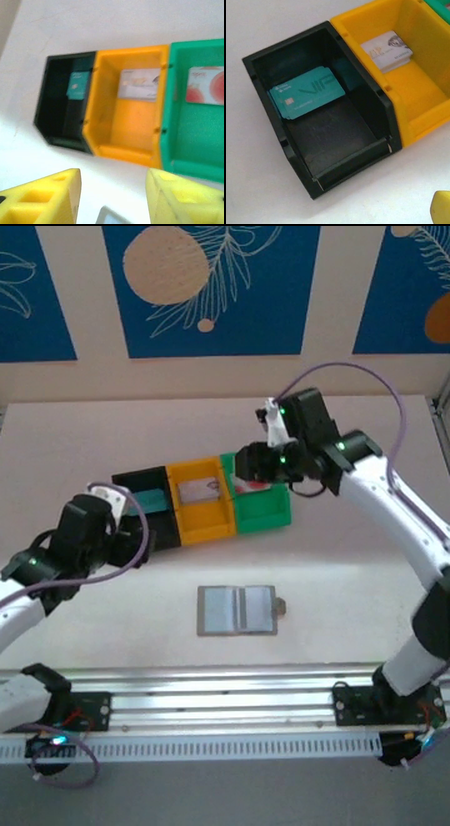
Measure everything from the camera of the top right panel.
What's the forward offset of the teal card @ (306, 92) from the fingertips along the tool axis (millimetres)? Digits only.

220

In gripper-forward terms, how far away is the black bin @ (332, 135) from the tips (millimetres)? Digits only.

180

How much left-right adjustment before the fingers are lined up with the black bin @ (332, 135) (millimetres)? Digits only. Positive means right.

11

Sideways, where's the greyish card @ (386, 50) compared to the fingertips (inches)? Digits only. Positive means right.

3.7

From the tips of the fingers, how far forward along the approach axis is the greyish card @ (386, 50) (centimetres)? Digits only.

26.6

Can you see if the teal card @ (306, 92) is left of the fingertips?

Yes.

